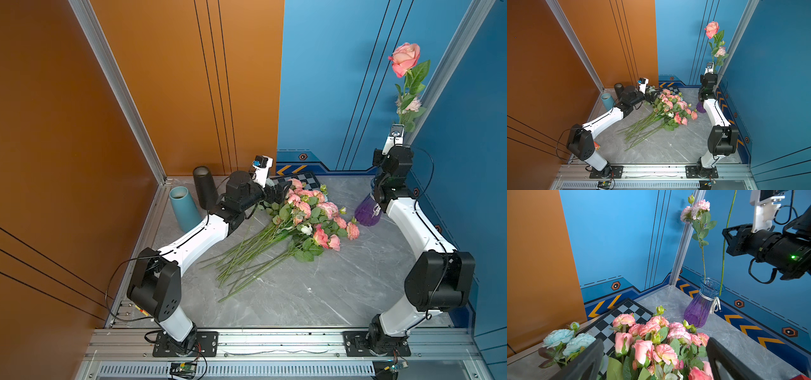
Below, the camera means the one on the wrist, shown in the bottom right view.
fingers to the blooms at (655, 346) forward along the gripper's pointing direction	12 centimeters
